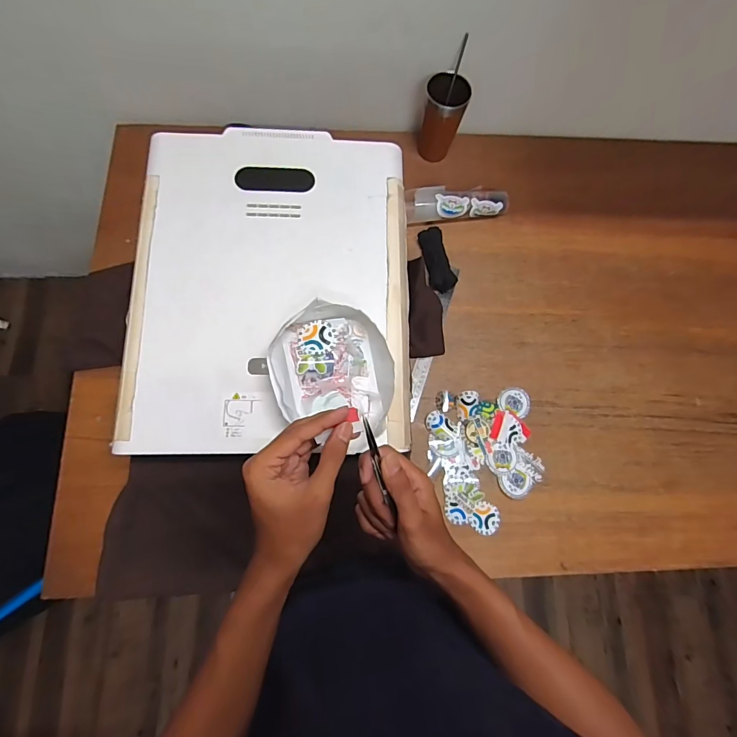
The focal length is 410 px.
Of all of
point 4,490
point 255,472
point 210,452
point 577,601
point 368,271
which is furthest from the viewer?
point 577,601

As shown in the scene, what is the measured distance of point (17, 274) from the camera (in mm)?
1593

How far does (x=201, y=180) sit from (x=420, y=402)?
1.689ft

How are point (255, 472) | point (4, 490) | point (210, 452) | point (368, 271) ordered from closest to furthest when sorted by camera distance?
point (255, 472)
point (210, 452)
point (368, 271)
point (4, 490)

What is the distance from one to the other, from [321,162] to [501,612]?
64.9 centimetres

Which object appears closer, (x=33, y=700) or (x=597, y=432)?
(x=597, y=432)

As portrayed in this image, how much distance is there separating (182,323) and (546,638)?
57.4 centimetres

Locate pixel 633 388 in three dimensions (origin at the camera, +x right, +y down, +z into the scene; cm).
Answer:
(51.1, 3.8, 79.1)

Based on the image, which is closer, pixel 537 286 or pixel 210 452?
pixel 210 452

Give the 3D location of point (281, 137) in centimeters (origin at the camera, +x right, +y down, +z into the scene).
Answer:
(-14.2, -37.8, 67.0)

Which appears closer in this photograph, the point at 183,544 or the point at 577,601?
the point at 183,544

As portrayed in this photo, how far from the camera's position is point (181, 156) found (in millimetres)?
645

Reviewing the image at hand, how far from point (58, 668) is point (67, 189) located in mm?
1664

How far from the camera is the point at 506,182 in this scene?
875 millimetres

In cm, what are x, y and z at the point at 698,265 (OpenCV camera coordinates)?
(67.6, -21.1, 83.8)

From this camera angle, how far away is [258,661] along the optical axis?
0.34 meters

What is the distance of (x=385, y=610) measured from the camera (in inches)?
16.05

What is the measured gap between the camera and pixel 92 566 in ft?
2.24

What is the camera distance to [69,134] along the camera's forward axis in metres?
1.50

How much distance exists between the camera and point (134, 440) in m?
0.55

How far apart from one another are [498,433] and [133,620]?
1.33 meters

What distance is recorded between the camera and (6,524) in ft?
3.91

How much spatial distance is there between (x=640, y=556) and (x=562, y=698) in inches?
19.41
